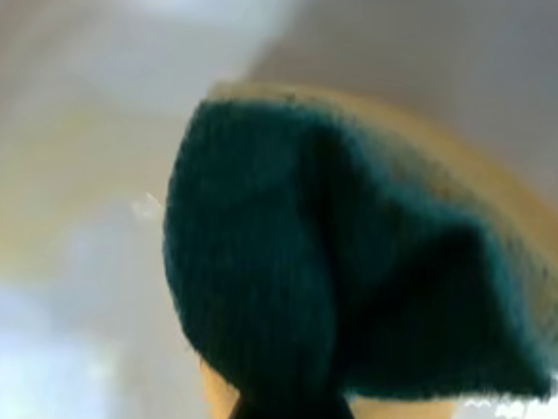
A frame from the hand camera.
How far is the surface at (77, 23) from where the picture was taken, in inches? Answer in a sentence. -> I'd estimate 4.1 inches.
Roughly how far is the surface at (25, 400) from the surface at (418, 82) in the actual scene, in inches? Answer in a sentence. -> I get 3.7 inches.
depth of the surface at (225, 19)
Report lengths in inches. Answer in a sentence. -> I'd estimate 4.3 inches.
